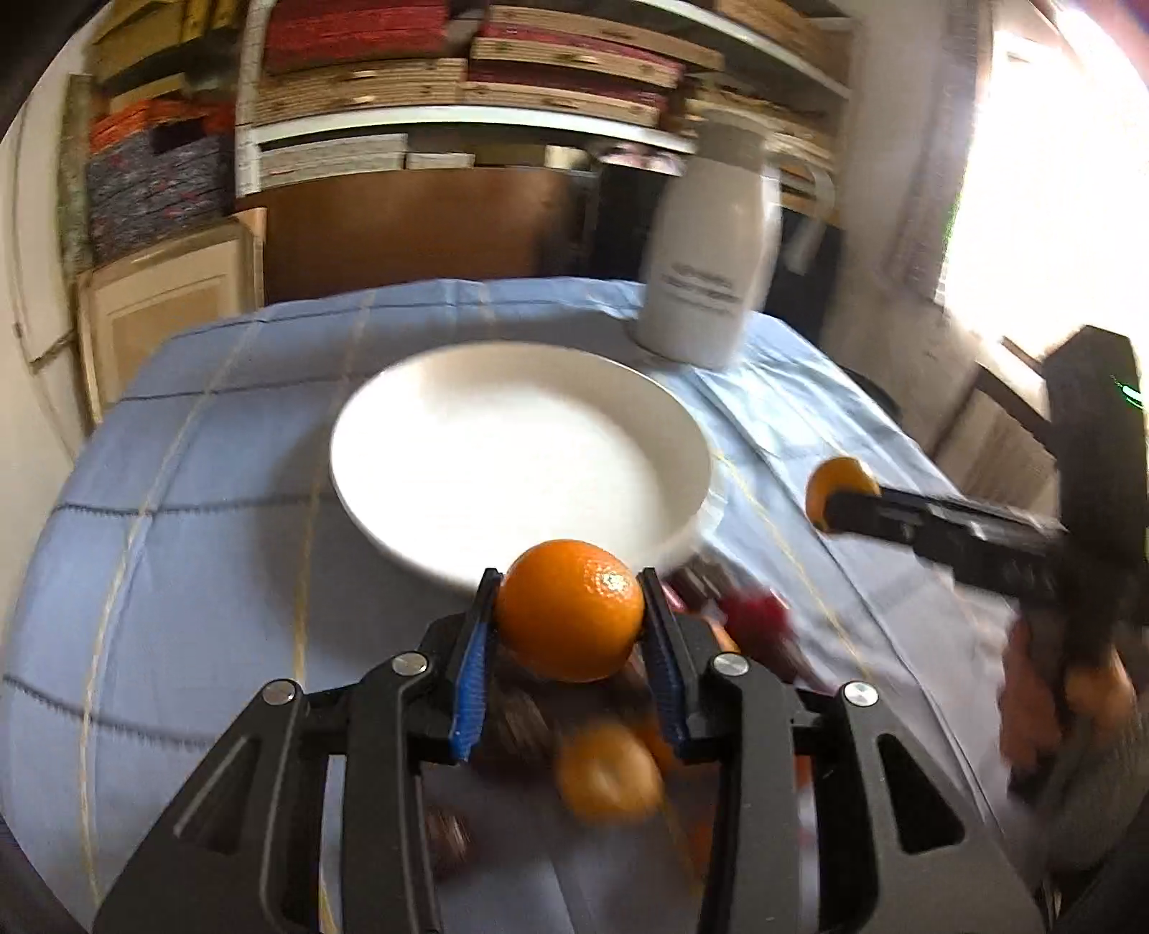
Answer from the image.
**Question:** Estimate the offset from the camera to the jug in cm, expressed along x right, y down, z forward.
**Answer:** [15.1, -24.1, 38.4]

